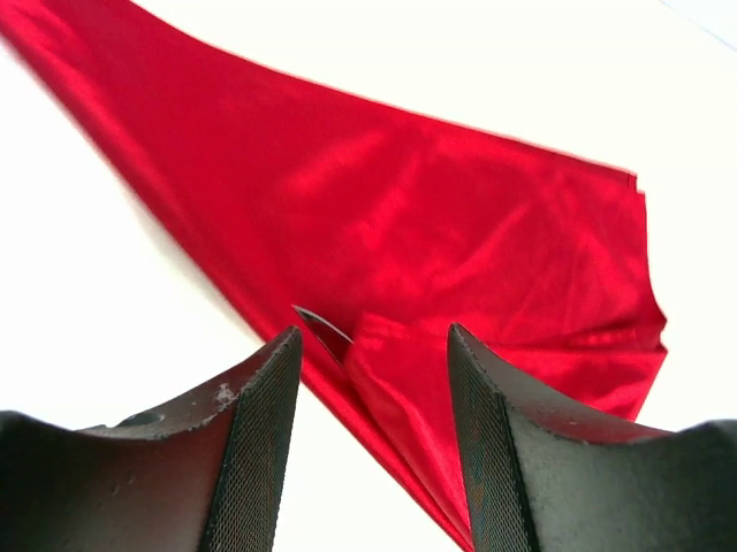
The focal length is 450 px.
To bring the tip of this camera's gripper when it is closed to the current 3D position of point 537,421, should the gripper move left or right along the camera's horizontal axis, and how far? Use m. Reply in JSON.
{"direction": "right", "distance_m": 0.029}

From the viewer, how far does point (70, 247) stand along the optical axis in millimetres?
175

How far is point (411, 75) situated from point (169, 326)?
19.9 centimetres

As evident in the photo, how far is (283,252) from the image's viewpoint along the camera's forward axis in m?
0.219

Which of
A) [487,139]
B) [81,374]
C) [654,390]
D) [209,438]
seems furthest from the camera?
[654,390]

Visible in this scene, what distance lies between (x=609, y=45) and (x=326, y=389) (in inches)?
15.54

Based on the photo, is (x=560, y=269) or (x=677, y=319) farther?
(x=677, y=319)

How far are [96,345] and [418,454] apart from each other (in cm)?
16.0

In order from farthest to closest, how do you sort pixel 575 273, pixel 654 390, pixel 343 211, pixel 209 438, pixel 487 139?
pixel 654 390, pixel 575 273, pixel 487 139, pixel 343 211, pixel 209 438

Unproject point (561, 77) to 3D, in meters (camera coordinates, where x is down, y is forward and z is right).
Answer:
(-0.159, 0.355, 0.148)

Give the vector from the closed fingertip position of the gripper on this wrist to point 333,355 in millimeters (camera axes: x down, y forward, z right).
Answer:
(20, 76, -19)

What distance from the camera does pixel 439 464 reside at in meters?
0.240

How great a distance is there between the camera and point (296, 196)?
0.225 metres

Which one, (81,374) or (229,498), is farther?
(81,374)

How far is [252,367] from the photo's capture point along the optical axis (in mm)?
109

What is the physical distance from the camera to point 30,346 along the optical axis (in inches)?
6.49

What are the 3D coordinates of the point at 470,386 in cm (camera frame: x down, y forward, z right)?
(2.8, 11.6, 2.5)

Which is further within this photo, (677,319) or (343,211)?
(677,319)

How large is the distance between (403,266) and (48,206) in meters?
0.166

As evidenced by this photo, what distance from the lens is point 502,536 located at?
8.7cm

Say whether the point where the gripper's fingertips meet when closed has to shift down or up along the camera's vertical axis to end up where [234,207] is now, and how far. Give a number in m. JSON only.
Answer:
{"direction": "up", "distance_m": 0.051}

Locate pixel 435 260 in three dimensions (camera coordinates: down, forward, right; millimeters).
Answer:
(-11, 268, 36)

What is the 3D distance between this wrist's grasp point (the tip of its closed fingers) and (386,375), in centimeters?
9.3

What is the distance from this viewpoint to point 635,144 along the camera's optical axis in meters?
0.405

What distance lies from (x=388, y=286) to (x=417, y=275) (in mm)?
21

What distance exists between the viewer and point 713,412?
432 mm

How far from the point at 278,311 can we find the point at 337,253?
0.144 ft
